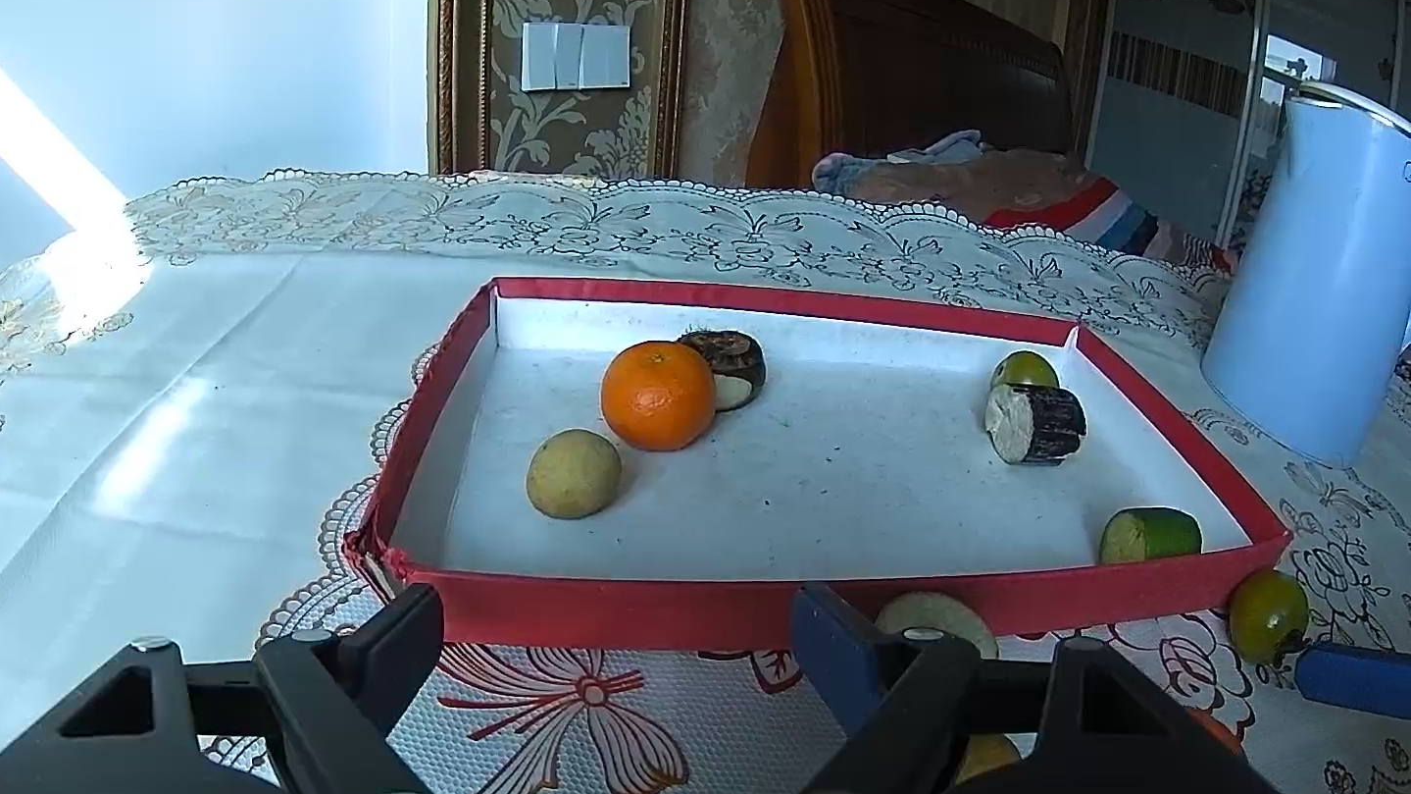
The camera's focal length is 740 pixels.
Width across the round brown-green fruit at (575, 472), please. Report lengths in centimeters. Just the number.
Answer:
3.0
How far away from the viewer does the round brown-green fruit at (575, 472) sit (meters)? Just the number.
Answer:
0.230
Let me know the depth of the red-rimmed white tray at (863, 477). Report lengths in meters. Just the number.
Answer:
0.270
